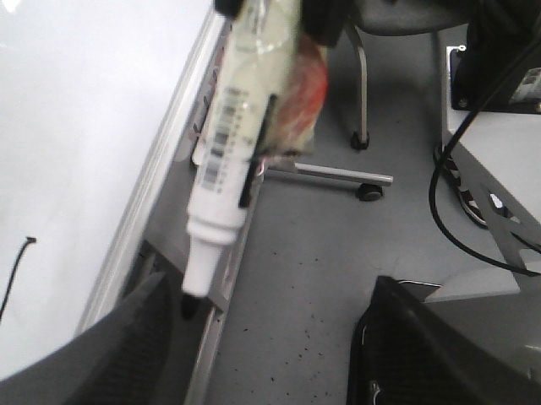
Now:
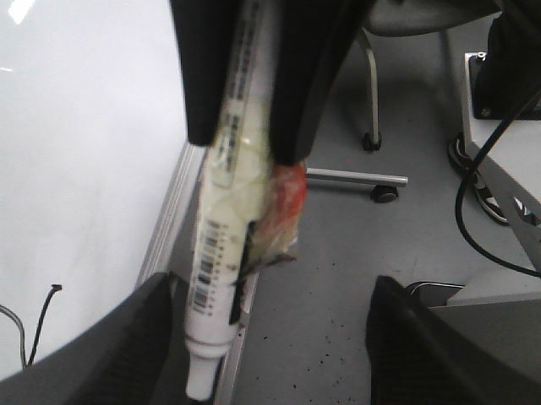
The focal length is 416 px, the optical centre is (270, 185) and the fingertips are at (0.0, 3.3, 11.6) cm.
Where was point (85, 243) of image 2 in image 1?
[62, 199]
